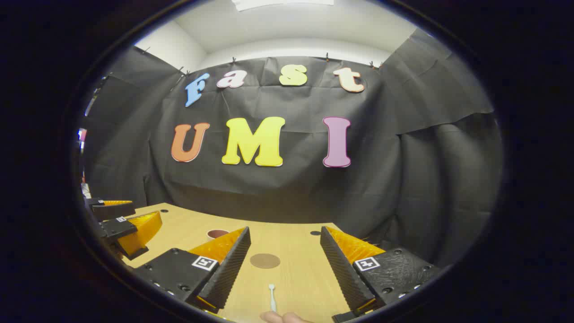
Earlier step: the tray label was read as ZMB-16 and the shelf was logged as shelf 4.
> Less than 500 millimetres between the lens and point (389, 142)?
Nope
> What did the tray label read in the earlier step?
The tray label read ZMB-16.
> What's the depth of point (263, 91) in this frame in millimetres?
842 millimetres
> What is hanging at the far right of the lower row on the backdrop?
A purple letter I
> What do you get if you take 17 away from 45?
Taking 17 away from 45 leaves 28.
> Point (342, 141) is how far from the camera in millimetres?
745 millimetres
> Need depth of the round coaster near (265, 260) from the camera. (in millimetres)
369 millimetres
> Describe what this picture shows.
A fisheye view shows black and orange gripper jaws over a wooden table, with fingertips near a thin white item at the bottom and colourful letters spelling "Fast UMI" on a black cloth behind.
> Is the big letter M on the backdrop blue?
No, the letter M is yellow.
